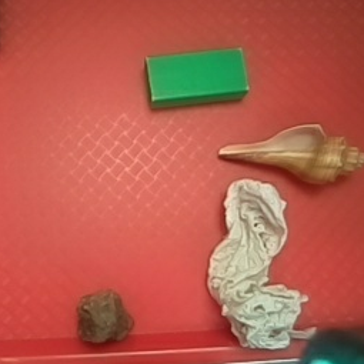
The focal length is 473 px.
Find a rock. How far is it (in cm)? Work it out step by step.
Position in the image: (103, 314)
Edge pixels: (105, 290), (105, 341)
Apparent span = 341 - 290 = 51 px
Physical span ≈ 2.9 cm
Distance from the camera = focal length · physical span / apparent span = 473 · 2.9 / 51 = 26.9 cm
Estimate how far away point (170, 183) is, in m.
0.303
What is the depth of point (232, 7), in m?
0.316
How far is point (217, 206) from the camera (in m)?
0.303
